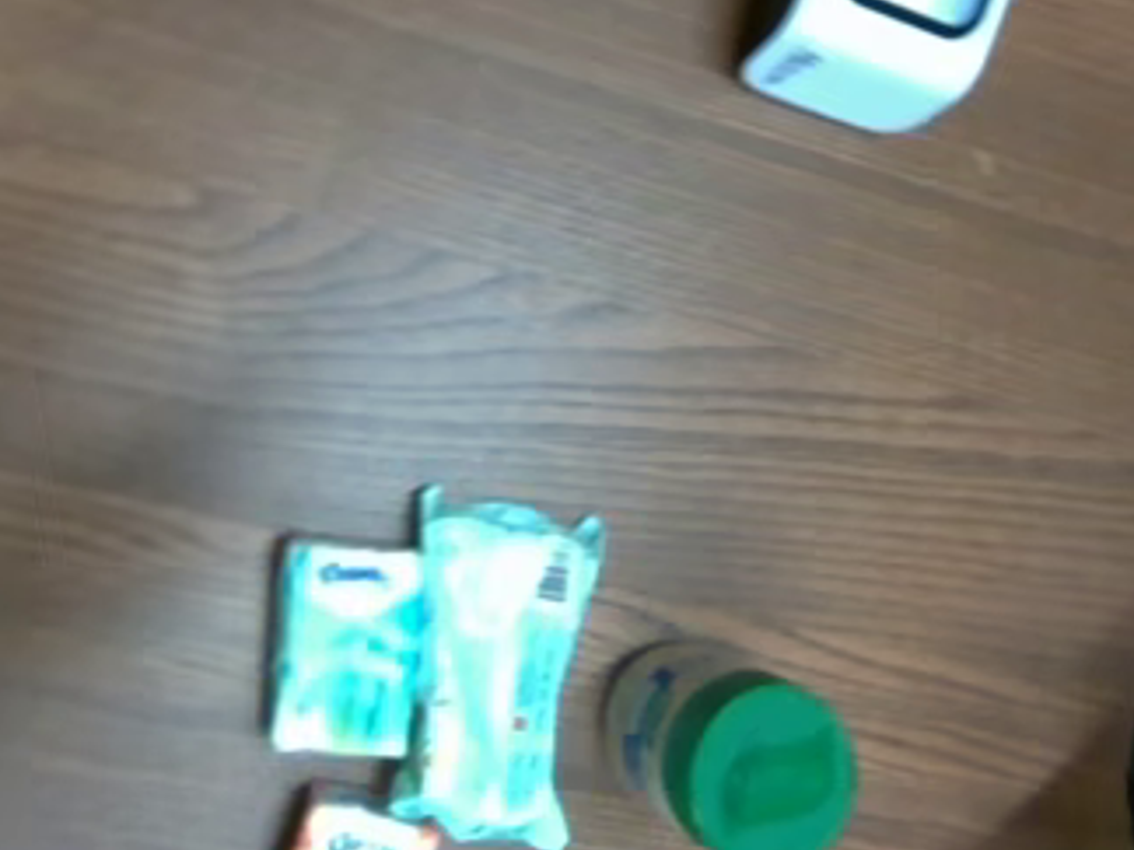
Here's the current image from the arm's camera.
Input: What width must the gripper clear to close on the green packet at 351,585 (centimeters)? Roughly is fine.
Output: 5cm
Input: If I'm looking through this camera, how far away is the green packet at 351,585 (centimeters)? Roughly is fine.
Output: 42cm
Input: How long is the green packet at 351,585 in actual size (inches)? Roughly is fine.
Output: 3in
